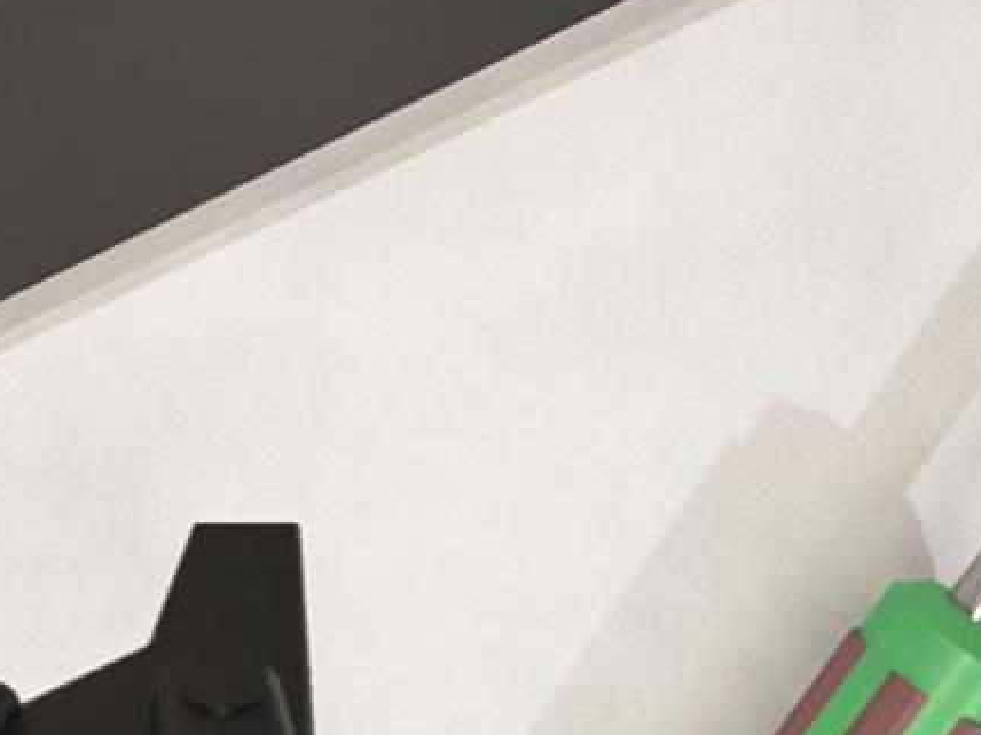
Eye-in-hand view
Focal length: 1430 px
Sideways, where's the screwdriver at (920, 660) compared to the fingertips?
Options: left: 4 centimeters | right: 4 centimeters
right: 4 centimeters
What distance along the pointing axis separates the jaws from the screwdriver at (920, 660)?
Options: 4 centimeters | 6 centimeters
6 centimeters
The spot at pixel (331, 223) is on the left or the right of the end effector?
Options: right | left
left
Sideways move to line up with the spot at pixel (881, 40), please.
Options: left: 4 centimeters | right: 4 centimeters
right: 4 centimeters
Determine the vertical component, in the gripper camera image, of the screwdriver at (920, 660)'s offset from the gripper's pointing line.
Options: down: 4 centimeters | up: 4 centimeters
down: 4 centimeters
